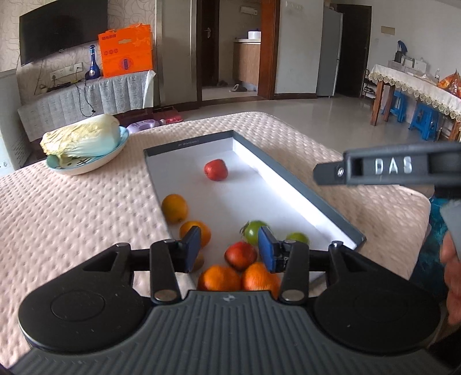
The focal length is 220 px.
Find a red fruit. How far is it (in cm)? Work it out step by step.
Pixel: (216, 169)
Edge pixels: (211, 161), (221, 181)
Apparent size = sqrt((221 - 211)^2 + (181 - 161)^2) = 22 px
True size: about 3.4 cm
Distance = focal length * true size / apparent size = 220 * 3.4 / 22 = 34.0 cm
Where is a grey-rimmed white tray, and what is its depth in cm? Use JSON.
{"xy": [300, 185], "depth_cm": 27.1}
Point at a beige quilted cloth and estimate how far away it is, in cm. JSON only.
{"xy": [72, 219], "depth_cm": 25.5}
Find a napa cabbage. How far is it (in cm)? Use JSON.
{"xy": [82, 140], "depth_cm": 34.8}
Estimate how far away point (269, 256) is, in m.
0.109
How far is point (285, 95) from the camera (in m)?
2.692
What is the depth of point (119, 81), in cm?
136.5
